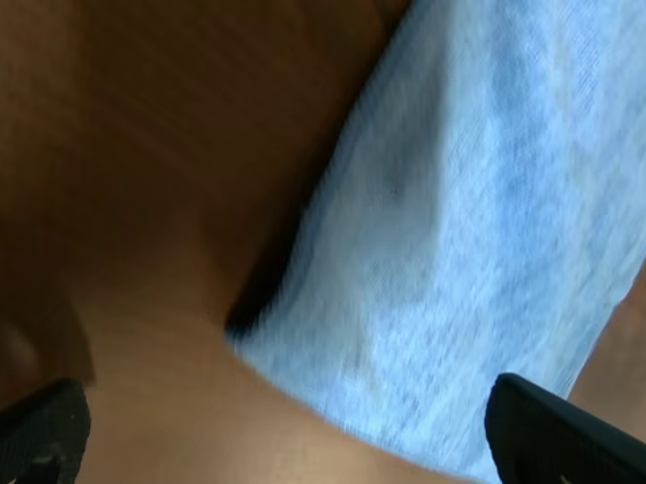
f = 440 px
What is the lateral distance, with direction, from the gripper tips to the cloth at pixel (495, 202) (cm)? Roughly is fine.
9 to the right
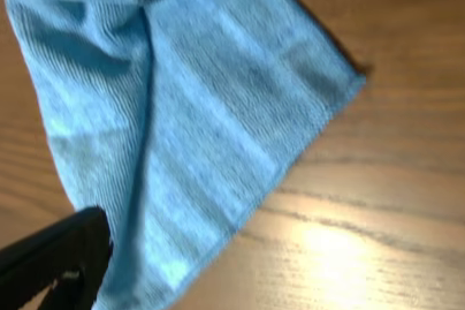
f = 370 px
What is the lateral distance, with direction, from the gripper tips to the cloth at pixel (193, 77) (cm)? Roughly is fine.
6 to the left
